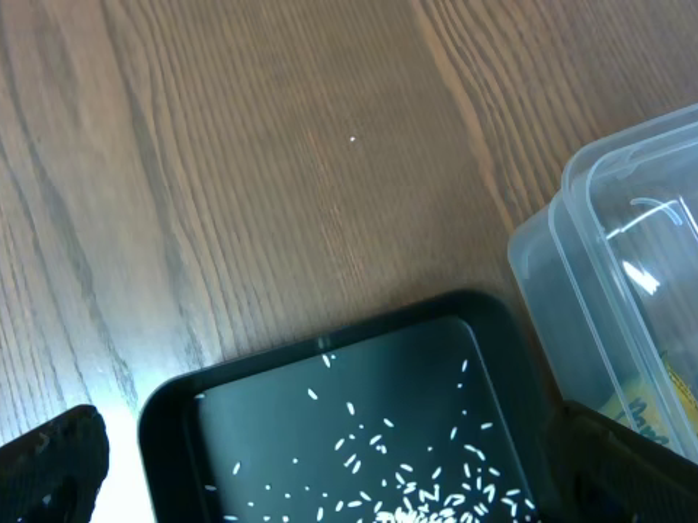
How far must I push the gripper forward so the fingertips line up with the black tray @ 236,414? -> Roughly 0.124 meters.
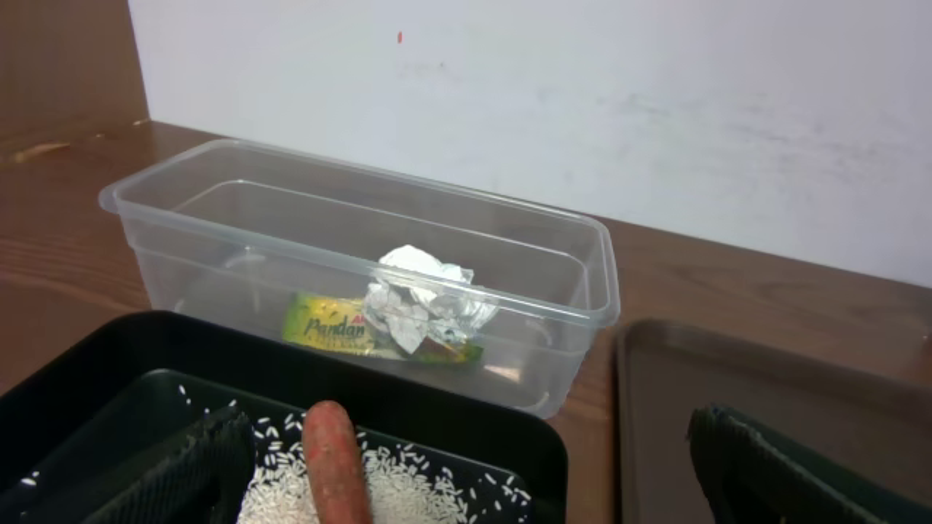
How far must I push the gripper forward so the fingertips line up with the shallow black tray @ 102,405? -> Roughly 0.137 meters.
